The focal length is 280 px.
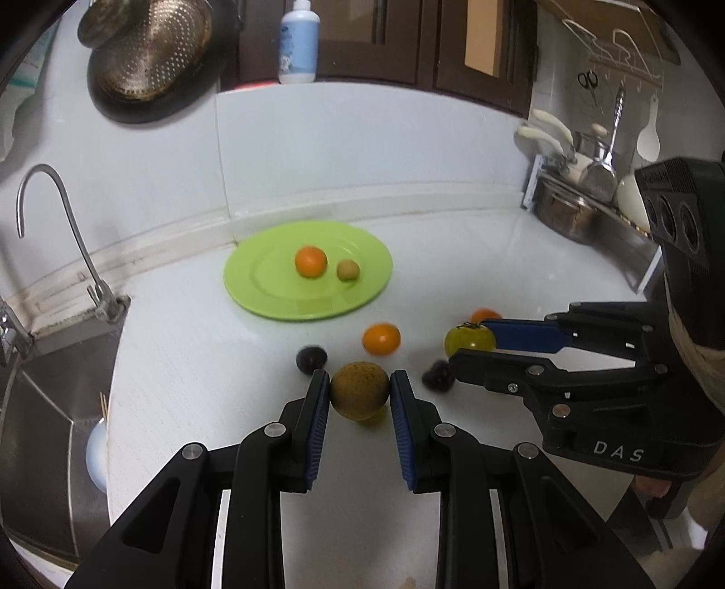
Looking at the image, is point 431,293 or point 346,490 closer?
point 346,490

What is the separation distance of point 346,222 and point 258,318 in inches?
10.37

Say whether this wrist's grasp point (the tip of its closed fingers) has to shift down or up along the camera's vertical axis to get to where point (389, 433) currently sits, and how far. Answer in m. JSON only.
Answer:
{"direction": "down", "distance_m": 0.068}

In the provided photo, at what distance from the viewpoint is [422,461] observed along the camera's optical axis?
0.071 m

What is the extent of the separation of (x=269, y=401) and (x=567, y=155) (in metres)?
0.793

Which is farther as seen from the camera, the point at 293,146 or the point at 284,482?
the point at 293,146

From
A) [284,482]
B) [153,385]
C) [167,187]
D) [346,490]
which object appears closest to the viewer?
[284,482]

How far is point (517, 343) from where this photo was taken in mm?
141

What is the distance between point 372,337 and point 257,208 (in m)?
0.303

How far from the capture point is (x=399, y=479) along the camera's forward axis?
0.595ft

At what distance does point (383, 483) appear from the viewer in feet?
0.586

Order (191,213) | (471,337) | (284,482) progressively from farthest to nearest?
(191,213), (471,337), (284,482)

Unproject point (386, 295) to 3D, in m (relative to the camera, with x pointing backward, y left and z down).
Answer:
(-0.340, -0.033, -0.015)

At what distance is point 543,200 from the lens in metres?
0.569

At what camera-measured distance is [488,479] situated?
2.39 inches

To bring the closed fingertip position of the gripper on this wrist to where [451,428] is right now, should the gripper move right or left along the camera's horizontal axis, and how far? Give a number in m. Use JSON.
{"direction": "right", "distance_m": 0.029}

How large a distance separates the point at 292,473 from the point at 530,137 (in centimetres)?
74.0

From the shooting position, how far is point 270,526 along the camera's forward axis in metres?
0.044

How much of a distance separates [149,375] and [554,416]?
1.089 ft

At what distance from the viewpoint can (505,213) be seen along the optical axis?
60.3 cm

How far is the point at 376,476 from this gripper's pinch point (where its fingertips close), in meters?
0.108

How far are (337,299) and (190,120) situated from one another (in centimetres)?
33.6

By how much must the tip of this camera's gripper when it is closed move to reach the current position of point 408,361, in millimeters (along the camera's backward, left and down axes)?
(-136, -48, 18)

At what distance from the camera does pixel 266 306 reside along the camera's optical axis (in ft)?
0.951

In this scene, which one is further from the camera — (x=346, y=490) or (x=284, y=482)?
(x=346, y=490)

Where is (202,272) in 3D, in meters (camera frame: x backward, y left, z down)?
(-0.364, 0.232, -0.053)

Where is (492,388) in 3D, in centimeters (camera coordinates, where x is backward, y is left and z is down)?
(-11.6, -6.3, 3.8)
